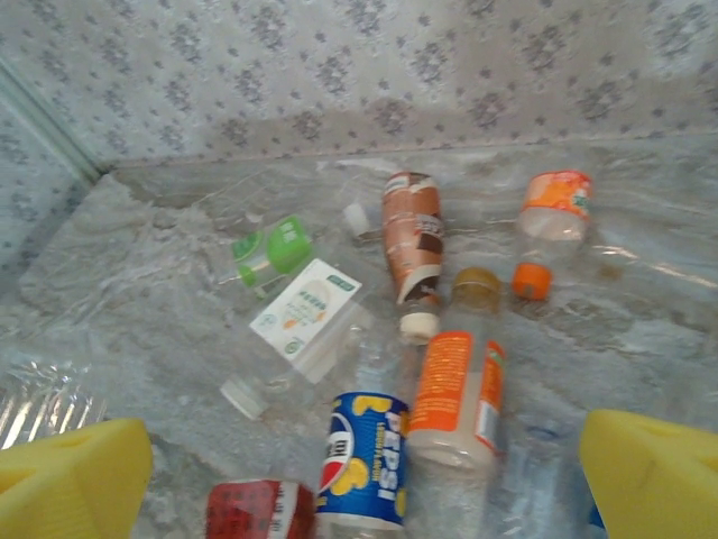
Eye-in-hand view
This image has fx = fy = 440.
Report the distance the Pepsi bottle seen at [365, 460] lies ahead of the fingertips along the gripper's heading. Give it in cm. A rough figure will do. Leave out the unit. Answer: 13
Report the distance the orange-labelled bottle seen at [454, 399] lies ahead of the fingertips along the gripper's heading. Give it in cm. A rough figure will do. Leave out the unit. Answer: 15
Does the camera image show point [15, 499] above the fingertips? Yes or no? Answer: No.
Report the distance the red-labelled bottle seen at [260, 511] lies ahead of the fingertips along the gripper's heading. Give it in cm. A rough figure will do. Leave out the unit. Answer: 11
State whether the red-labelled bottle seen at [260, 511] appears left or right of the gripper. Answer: left
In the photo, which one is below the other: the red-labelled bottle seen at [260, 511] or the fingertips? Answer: The red-labelled bottle seen at [260, 511].
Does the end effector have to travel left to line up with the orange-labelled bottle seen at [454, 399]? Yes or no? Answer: No.
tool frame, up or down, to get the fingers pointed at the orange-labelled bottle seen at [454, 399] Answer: down
